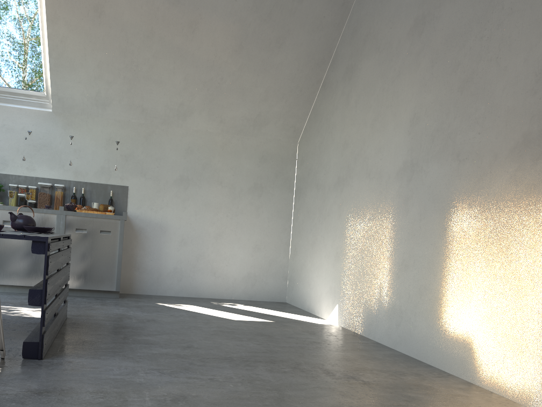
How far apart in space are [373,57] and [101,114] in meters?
3.49

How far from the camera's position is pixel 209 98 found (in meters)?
6.35

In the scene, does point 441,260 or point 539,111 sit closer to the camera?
point 539,111

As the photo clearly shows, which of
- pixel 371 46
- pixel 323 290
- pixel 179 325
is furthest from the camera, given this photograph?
pixel 323 290

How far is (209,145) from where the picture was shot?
670cm

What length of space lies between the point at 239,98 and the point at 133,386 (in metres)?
4.64

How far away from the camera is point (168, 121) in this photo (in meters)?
6.48

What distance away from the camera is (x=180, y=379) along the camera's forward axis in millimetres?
2723

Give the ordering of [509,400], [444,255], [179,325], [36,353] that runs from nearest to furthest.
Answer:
[36,353] → [509,400] → [444,255] → [179,325]

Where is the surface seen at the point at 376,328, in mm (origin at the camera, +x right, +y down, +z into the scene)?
(1001, 1216, 4630)

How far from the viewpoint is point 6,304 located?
451 centimetres

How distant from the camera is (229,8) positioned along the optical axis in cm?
561

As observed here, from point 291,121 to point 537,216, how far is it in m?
4.15

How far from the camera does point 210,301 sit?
6.24 meters

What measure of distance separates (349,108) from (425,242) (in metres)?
2.15

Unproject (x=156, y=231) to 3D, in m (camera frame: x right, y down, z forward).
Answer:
(-1.59, 0.38, 6.40)

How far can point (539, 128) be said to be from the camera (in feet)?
10.5

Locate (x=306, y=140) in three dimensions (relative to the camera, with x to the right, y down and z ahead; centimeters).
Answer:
(49, -88, 684)

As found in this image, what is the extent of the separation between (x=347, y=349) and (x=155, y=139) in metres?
3.89

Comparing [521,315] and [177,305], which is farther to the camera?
[177,305]

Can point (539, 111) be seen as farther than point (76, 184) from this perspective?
No

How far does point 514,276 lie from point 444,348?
2.79 feet

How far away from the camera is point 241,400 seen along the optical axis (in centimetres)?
248
